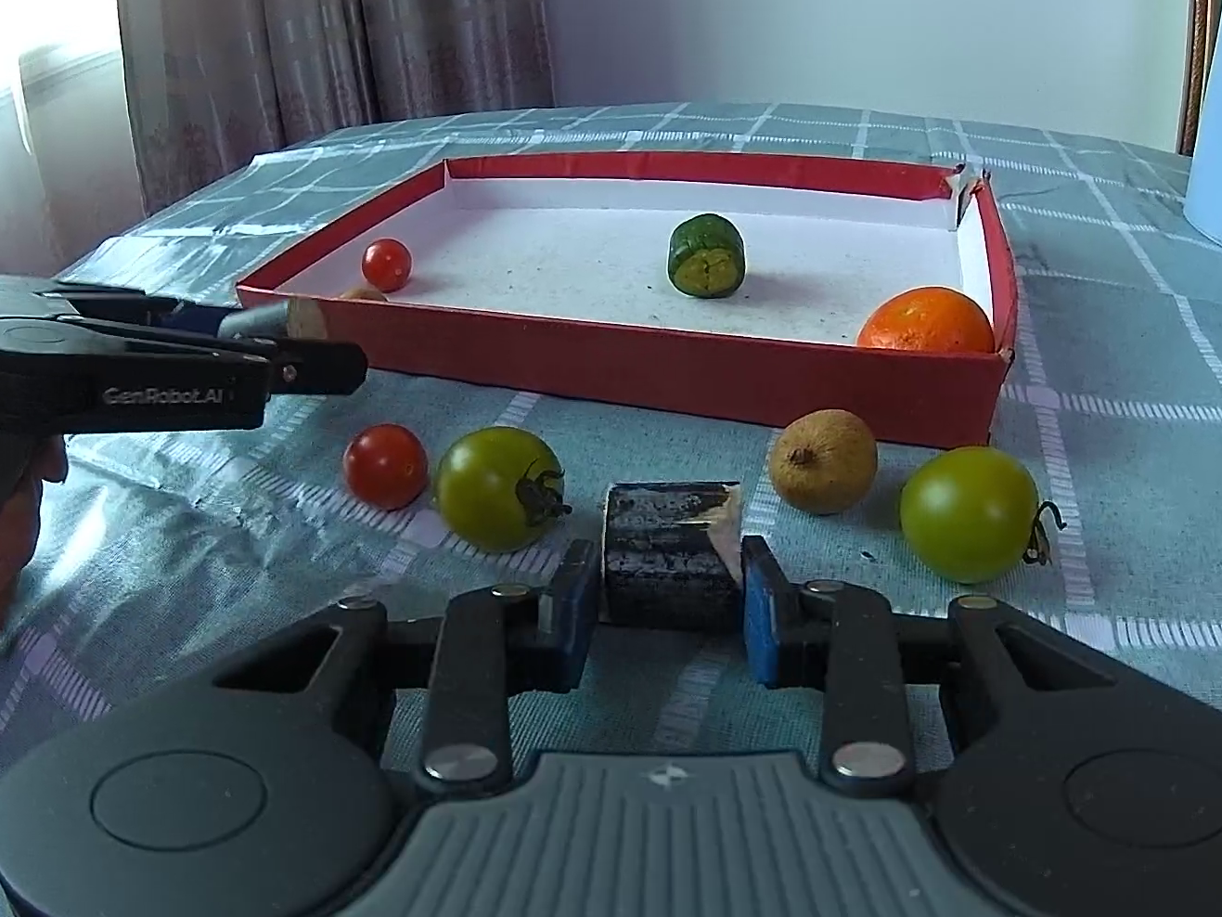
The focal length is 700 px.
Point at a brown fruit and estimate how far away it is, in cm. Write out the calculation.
Position in the image: (825, 458)
Edge pixels: (768, 462), (877, 462)
Size in the image = 877 - 768 = 109 px
True size ≈ 2.9 cm
Depth = focal length * true size / size in the image = 700 * 2.9 / 109 = 18.6 cm
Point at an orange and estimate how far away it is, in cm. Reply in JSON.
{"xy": [933, 320], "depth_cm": 19.9}
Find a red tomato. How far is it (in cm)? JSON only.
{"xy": [387, 475], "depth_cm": 19.2}
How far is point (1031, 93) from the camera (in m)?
0.912
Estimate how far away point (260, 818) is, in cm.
4.3
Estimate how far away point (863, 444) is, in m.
0.178
